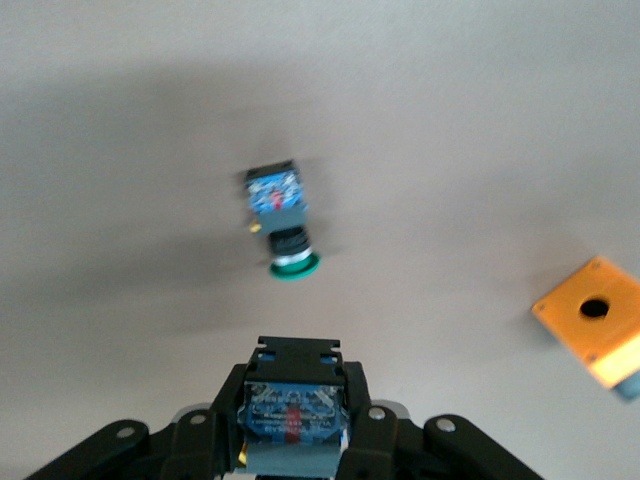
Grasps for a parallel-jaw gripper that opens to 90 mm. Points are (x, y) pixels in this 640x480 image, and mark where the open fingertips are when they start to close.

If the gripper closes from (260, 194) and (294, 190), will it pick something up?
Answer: No

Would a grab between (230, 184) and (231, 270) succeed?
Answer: No

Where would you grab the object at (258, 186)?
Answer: [[237, 201], [316, 183]]

